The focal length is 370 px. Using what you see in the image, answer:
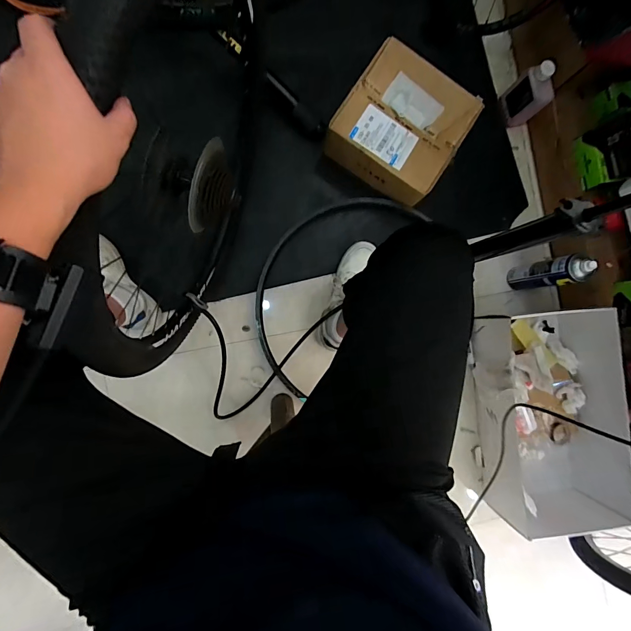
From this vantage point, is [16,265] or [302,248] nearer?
[16,265]

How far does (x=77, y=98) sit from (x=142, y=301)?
64.0 cm

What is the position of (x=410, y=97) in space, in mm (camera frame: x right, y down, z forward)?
(220, -503, 844)

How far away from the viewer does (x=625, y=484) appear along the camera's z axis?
2.833 feet

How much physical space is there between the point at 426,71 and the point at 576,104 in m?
0.414

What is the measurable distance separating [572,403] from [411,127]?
2.674 ft

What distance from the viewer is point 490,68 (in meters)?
1.011

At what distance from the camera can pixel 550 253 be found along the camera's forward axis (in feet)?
3.365

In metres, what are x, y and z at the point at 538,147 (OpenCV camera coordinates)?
(0.609, -0.458, 1.001)

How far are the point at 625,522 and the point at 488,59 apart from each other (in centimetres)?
125.0

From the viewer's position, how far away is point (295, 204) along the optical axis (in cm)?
97.1

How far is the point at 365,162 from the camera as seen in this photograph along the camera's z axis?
89.3 cm

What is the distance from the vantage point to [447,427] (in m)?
0.458

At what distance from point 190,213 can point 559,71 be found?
0.930m

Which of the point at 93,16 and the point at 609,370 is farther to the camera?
the point at 609,370

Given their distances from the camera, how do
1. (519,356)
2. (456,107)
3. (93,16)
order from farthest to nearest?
(519,356)
(456,107)
(93,16)

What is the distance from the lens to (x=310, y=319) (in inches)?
35.81

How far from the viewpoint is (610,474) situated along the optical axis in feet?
2.903

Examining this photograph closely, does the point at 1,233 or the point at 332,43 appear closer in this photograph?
the point at 1,233

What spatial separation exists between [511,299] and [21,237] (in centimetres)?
105.4

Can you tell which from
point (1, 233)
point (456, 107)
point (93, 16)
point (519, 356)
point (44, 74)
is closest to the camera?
point (1, 233)

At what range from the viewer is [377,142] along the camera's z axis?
2.785ft

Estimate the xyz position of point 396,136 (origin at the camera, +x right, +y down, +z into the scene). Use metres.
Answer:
(0.188, -0.417, 0.852)
